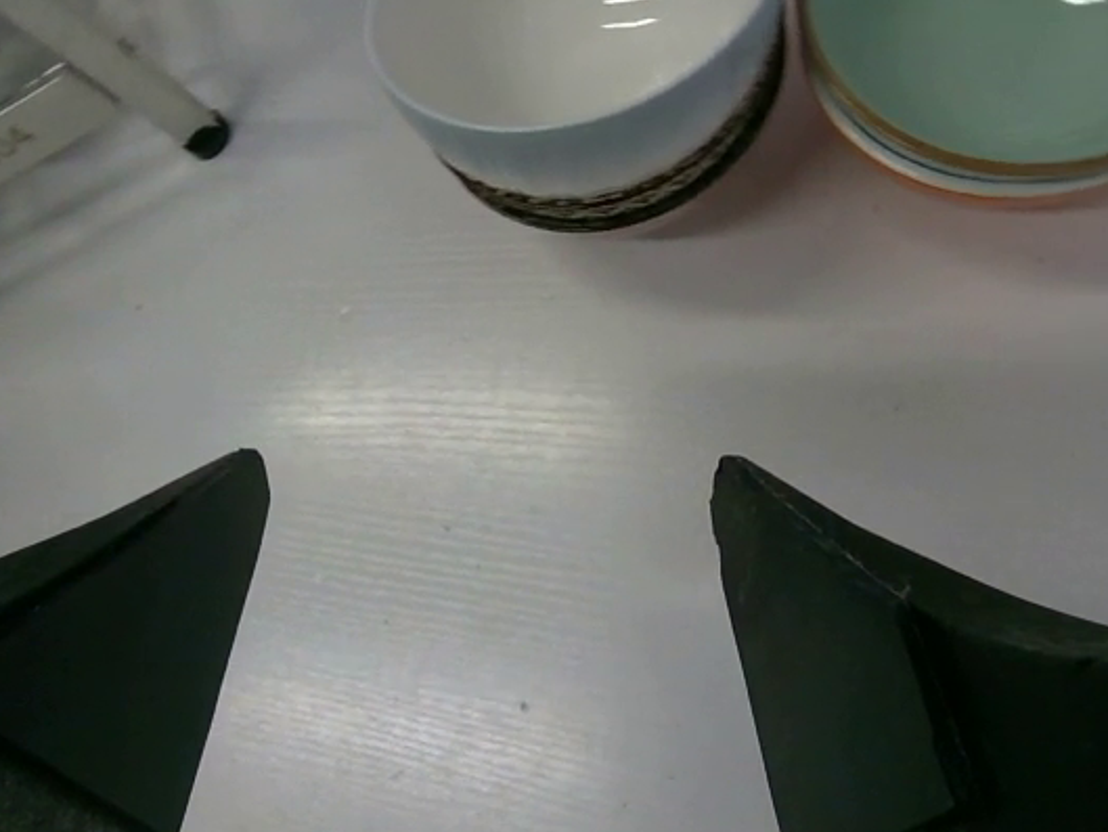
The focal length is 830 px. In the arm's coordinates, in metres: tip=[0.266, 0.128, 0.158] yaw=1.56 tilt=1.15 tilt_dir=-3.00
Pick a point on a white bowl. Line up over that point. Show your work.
White bowl: at (581, 22)
Going straight down, the gripper lands at: (646, 525)
Error right in the image ≈ -0.001 m
Error up in the image ≈ 0.153 m
Image right, in the arm's axes = (cos(yaw), sin(yaw)) = (cos(1.56), sin(1.56)) = (0.011, 1.000)
Image up, in the arm's axes = (-sin(yaw), cos(yaw)) = (-1.000, 0.011)
Move = error right · image right + error up · image up = -0.001 · (0.011, 1.000) + 0.153 · (-1.000, 0.011) = (-0.153, 0.001) m
Target = tip + move = (0.266, 0.128) + (-0.153, 0.001) = (0.113, 0.129) m
Distance to move = √((-0.153)² + 0.001²) = 0.153 m
Lined up before the move (within 0.02 m)? 0.153 ≥ 0.02, so no
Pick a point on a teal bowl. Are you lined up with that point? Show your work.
Teal bowl: at (989, 11)
Going straight down, the gripper lands at: (646, 525)
Error right in the image ≈ 0.129 m
Error up in the image ≈ 0.175 m
Image right, in the arm's axes = (cos(yaw), sin(yaw)) = (cos(1.56), sin(1.56)) = (0.011, 1.000)
Image up, in the arm's axes = (-sin(yaw), cos(yaw)) = (-1.000, 0.011)
Move = error right · image right + error up · image up = 0.129 · (0.011, 1.000) + 0.175 · (-1.000, 0.011) = (-0.174, 0.131) m
Target = tip + move = (0.266, 0.128) + (-0.174, 0.131) = (0.092, 0.259) m
Distance to move = √((-0.174)² + 0.131²) = 0.218 m
Lined up (within 0.02 m)? 0.218 ≥ 0.02, so no
